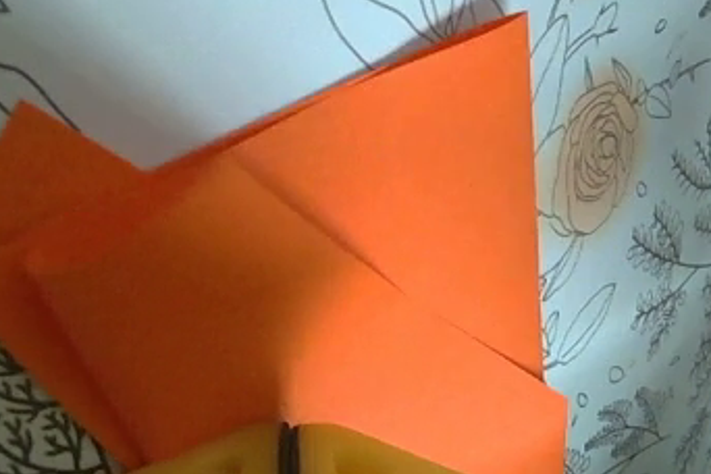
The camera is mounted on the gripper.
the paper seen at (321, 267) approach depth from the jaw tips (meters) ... 0.009
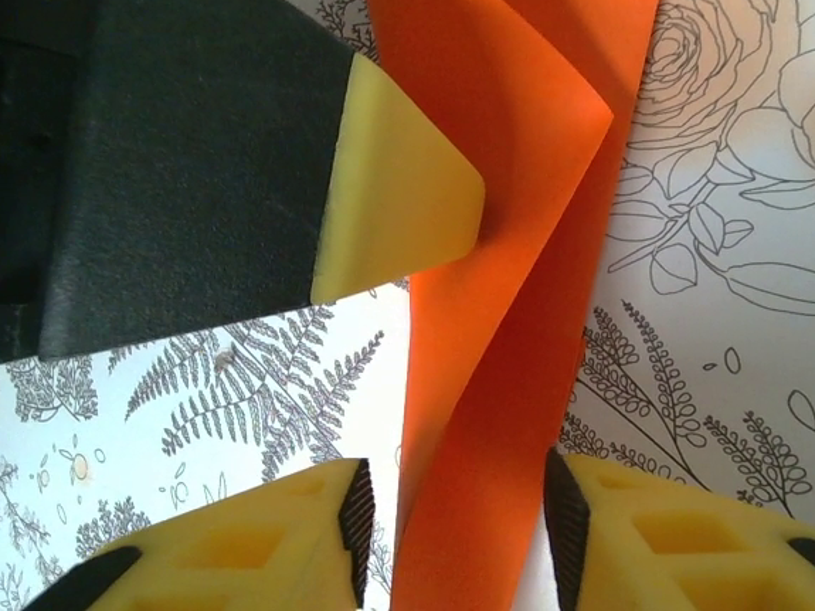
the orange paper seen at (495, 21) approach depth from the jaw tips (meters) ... 0.054
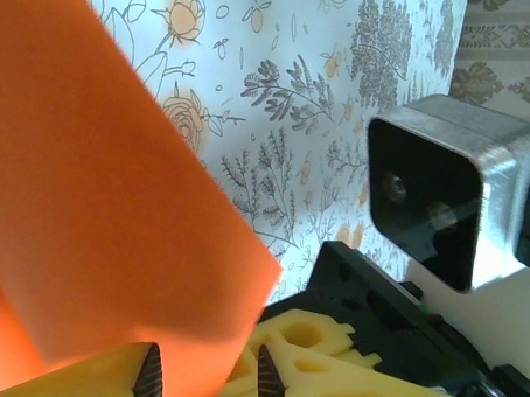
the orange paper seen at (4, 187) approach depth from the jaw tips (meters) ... 0.009
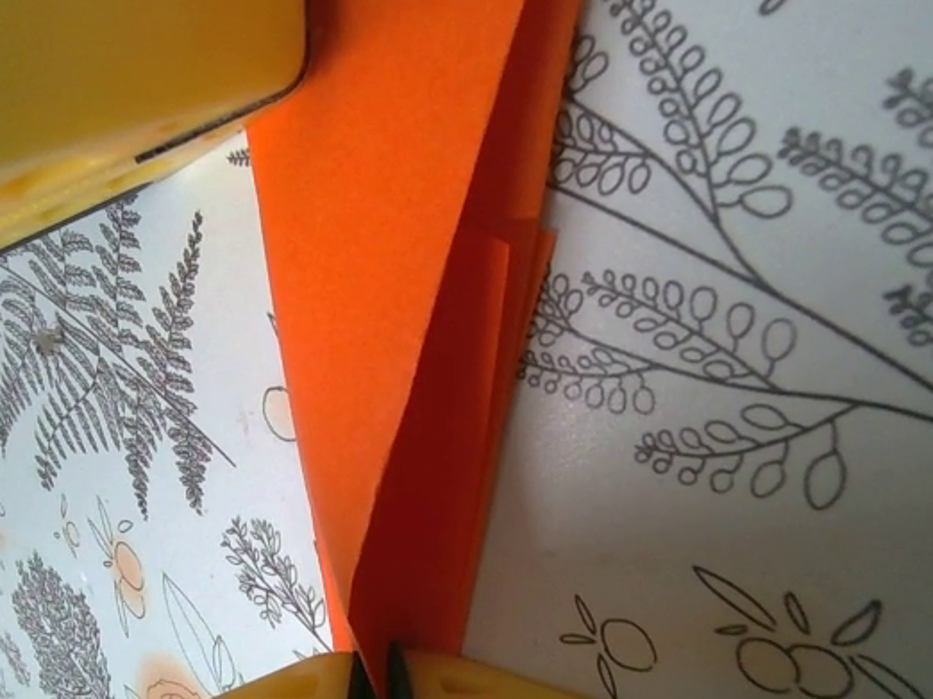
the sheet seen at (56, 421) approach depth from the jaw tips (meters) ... 0.066
